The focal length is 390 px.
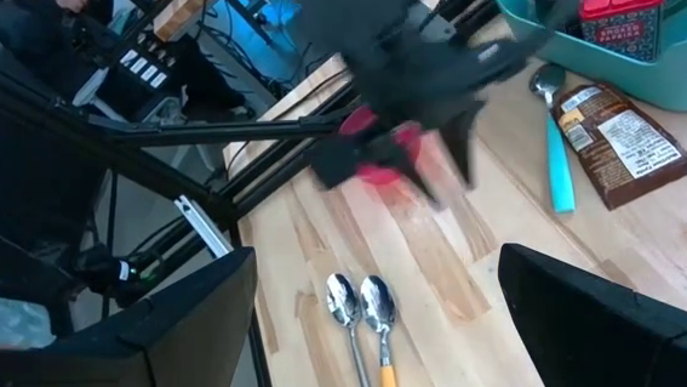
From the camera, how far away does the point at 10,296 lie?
2202mm

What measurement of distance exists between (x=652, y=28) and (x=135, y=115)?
1870 mm

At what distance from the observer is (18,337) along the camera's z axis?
2015 mm

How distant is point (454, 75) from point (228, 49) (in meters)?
1.495

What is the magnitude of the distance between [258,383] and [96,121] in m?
0.374

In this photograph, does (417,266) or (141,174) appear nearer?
(417,266)

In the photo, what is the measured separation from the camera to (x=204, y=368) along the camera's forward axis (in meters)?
0.076

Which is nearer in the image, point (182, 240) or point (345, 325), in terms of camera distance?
point (345, 325)

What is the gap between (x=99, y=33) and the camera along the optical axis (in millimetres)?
1561

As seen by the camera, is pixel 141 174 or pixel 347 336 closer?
pixel 347 336

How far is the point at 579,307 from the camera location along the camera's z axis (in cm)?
7.5

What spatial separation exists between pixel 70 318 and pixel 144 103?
5.007 ft

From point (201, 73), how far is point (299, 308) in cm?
152.4

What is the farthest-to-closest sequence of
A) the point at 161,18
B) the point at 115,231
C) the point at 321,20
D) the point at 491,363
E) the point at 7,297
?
the point at 115,231, the point at 7,297, the point at 161,18, the point at 491,363, the point at 321,20

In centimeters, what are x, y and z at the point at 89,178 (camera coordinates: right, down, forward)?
(-199.7, -11.3, 311.0)

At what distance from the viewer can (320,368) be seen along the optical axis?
1.478 feet

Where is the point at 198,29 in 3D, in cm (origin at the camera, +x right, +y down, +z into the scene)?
(-52.6, -59.2, 144.1)

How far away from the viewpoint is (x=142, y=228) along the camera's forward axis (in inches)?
100.43

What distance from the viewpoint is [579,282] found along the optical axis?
3.13 inches

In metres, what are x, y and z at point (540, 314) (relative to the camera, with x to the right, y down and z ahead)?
(0.045, 0.027, 0.087)

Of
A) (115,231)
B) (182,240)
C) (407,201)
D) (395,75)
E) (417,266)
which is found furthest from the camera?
(115,231)

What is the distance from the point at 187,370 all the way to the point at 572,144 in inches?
16.78

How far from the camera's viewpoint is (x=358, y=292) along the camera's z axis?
0.467 m
